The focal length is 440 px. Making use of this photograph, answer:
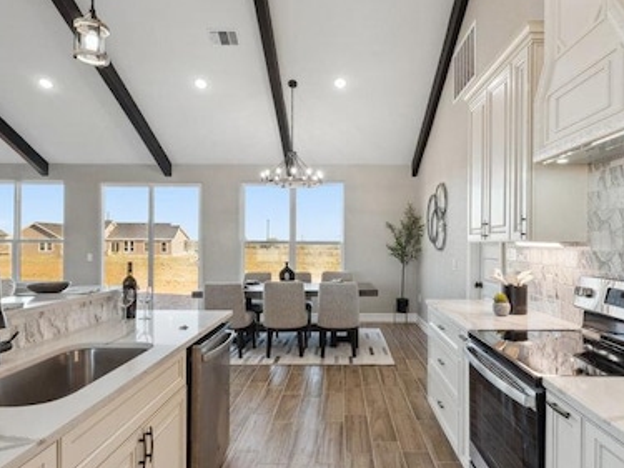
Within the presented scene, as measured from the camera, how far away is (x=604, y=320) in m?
1.94

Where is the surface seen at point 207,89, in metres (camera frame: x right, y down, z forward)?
(-1.41, -1.97, 6.17)

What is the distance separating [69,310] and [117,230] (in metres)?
6.16

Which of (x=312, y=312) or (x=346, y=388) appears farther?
(x=312, y=312)

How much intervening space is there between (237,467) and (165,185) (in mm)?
6230

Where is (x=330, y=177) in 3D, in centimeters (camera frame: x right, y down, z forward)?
(34, -100, 787)

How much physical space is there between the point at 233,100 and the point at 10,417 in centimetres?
568

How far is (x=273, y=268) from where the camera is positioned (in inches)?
313

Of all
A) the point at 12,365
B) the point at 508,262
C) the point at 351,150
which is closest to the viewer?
the point at 12,365

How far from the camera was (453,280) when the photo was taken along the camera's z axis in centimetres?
525

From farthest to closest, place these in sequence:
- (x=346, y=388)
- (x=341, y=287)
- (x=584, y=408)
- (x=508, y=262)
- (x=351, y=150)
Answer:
(x=351, y=150) → (x=341, y=287) → (x=346, y=388) → (x=508, y=262) → (x=584, y=408)

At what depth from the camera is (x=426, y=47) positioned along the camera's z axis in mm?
5417

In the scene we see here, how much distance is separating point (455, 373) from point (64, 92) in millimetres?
6298

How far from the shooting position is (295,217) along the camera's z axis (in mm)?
7946

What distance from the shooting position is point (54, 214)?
814 cm

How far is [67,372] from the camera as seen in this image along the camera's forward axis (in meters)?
2.04

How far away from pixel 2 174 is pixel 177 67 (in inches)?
179

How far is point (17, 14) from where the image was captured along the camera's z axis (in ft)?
16.9

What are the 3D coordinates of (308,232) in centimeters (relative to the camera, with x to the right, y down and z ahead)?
(-4, -2, 793)

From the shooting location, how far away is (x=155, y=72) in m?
5.91

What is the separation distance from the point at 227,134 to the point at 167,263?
2.65m

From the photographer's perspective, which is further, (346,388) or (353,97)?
(353,97)

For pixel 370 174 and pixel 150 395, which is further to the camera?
pixel 370 174
